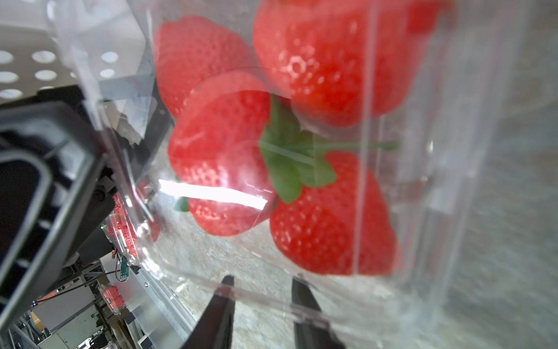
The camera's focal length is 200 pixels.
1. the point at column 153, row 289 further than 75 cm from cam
no
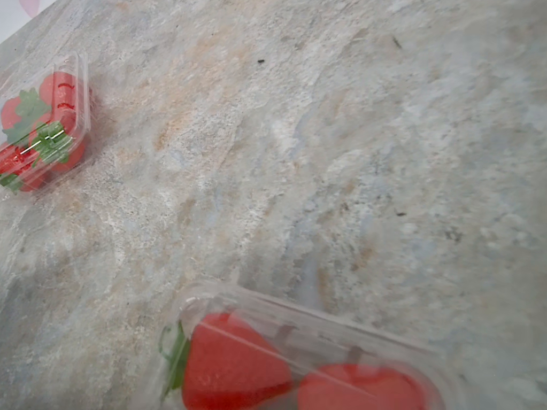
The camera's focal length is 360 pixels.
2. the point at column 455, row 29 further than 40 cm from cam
no
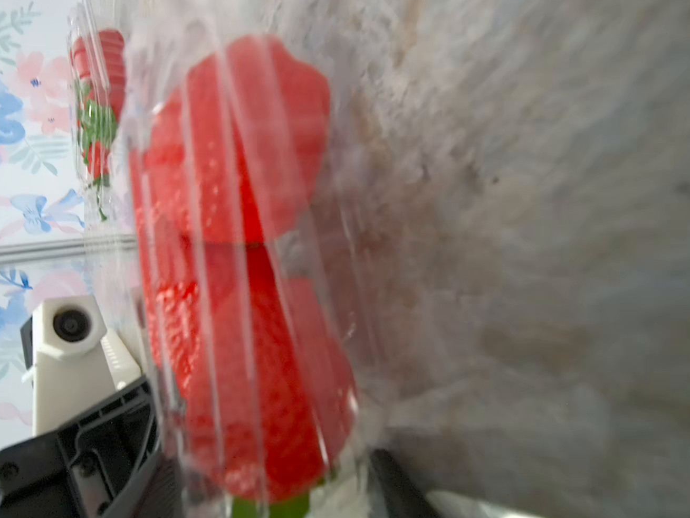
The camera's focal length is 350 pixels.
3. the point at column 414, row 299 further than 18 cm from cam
no
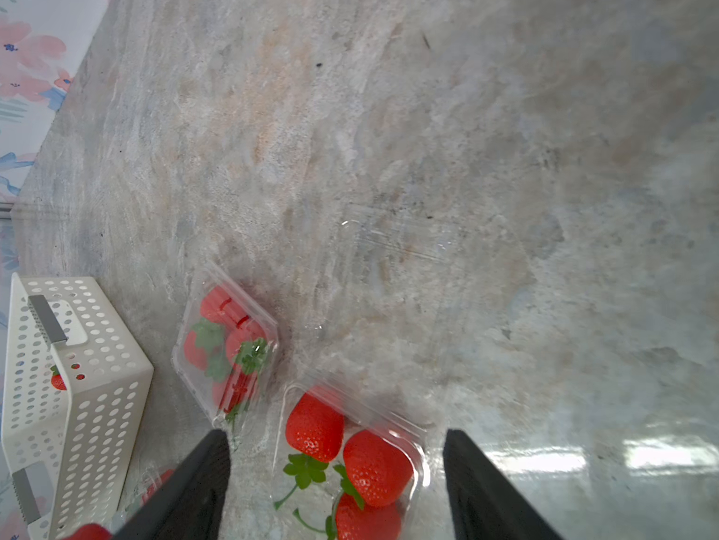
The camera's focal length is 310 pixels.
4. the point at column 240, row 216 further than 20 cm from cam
yes
